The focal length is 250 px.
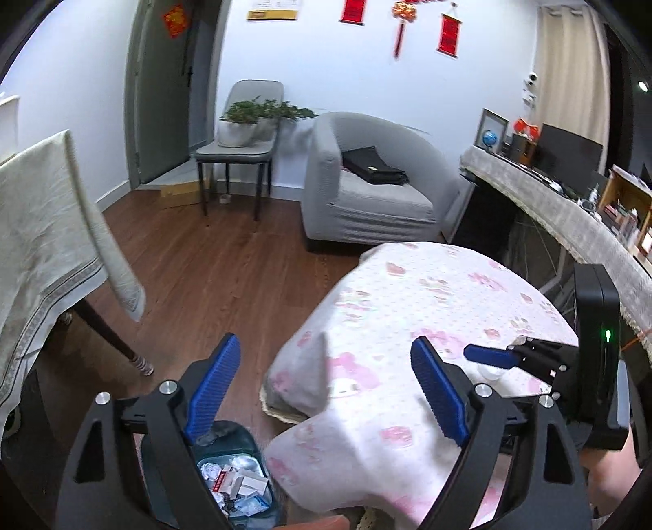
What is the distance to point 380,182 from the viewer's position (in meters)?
1.16

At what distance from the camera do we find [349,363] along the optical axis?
222 millimetres

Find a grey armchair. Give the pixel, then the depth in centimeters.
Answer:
(375, 196), 103.6 centimeters

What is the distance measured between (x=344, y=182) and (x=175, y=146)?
2.03 metres

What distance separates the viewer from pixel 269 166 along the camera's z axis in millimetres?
1455

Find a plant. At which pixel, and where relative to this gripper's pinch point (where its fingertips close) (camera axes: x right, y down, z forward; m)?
[241, 143], offset (-0.437, -0.704, 1.015)

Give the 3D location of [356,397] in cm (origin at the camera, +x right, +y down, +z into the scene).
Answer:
(2.8, 11.0, 19.6)

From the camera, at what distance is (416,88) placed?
117.8 centimetres

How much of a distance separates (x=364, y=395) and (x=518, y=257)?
175.2 centimetres

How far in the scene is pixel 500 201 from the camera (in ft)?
4.29

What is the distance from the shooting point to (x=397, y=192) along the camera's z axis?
43.84 inches

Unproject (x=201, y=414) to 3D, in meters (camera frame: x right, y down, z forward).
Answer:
(-0.043, 0.050, 0.069)

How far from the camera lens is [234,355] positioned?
110 millimetres

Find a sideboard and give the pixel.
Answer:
(571, 204)

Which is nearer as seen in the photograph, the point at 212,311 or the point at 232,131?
the point at 212,311

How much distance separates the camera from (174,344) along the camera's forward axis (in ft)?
2.37

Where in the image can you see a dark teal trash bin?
[234, 481]

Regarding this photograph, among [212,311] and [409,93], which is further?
[409,93]

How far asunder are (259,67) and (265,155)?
70.5 cm

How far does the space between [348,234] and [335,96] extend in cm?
90.6

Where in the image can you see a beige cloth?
(45, 245)

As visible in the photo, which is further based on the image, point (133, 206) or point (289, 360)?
point (133, 206)
